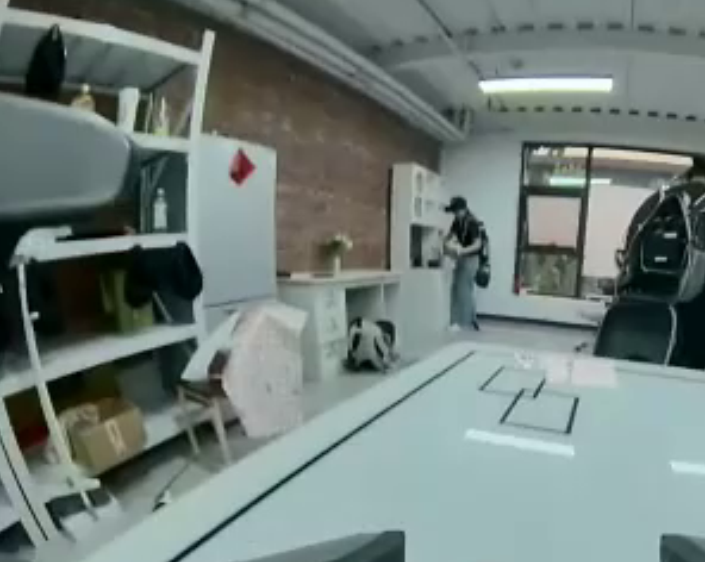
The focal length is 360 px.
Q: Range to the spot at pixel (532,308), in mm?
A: 4503 millimeters
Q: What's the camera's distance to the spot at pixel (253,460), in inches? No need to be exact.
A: 11 inches
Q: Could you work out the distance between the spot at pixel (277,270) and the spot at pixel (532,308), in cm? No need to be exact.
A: 332 centimeters
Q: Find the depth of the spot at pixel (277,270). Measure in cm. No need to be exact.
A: 311 centimeters
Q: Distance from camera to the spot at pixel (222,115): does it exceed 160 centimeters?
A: yes
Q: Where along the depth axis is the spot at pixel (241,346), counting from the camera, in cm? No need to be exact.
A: 161 centimeters
